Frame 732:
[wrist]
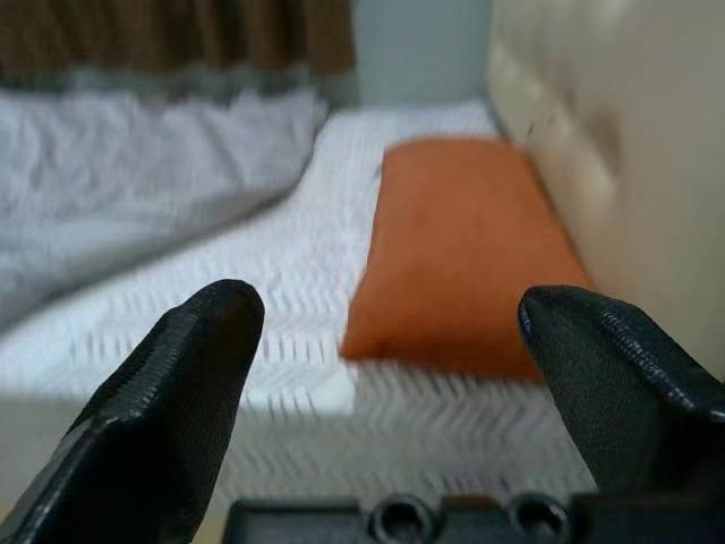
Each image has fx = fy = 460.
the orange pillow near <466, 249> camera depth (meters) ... 0.444
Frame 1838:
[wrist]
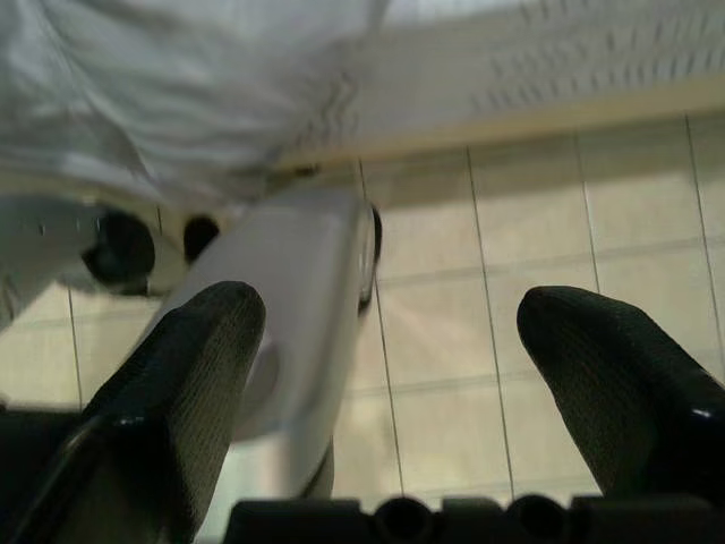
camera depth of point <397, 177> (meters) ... 0.739
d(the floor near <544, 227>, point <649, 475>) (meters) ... 0.717
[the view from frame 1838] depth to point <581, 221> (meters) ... 0.730
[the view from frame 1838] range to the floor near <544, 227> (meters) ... 0.731
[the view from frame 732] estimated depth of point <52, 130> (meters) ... 1.085
